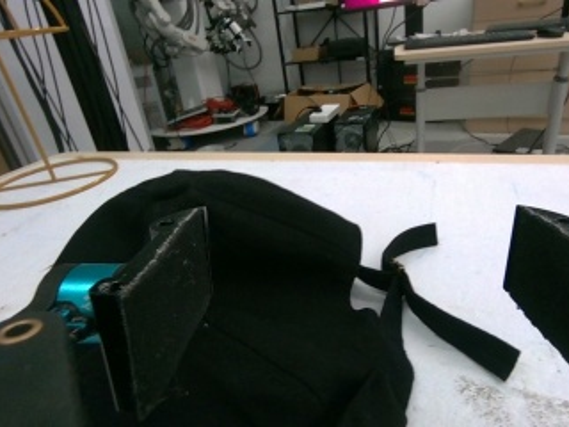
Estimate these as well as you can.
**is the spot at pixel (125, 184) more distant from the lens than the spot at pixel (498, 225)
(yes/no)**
Yes

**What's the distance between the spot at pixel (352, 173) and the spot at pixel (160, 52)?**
289.7 cm

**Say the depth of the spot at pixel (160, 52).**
289.6 cm

